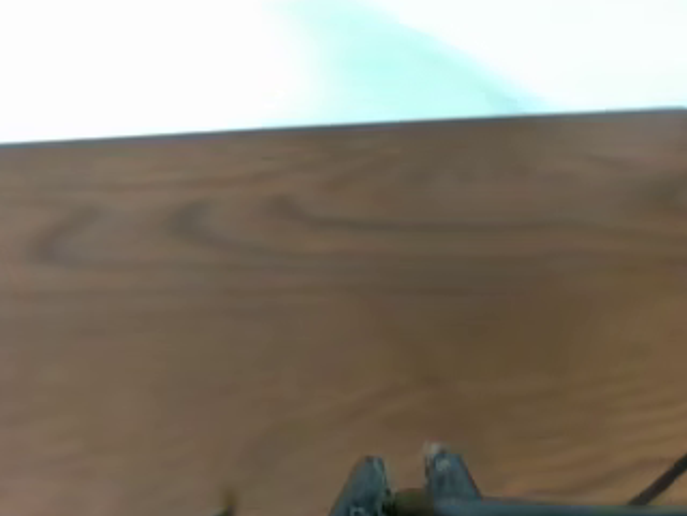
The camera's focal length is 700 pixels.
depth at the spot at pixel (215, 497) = 42.8 cm
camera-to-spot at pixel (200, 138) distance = 55.5 cm
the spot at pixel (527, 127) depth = 59.3 cm
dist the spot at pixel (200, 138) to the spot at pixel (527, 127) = 27.3 cm
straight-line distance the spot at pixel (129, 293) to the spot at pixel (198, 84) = 15.7 cm
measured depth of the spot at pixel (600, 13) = 51.1 cm
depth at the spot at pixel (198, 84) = 51.4 cm
